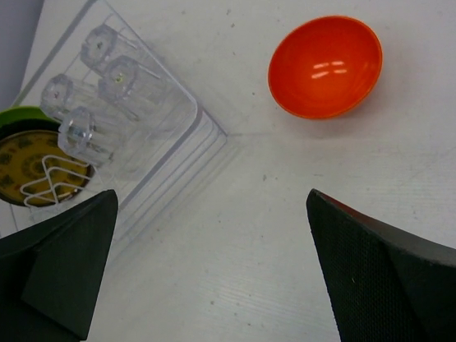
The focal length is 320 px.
Operator: To grab the small orange-red bowl at pixel 325,66, should the gripper move toward the left or right side of the image?
Robot: right
Operator: A person stands in front of the camera, facing it. Which of their hands, left or right, is nearer to the small orange-red bowl at pixel 325,66?
Robot: left
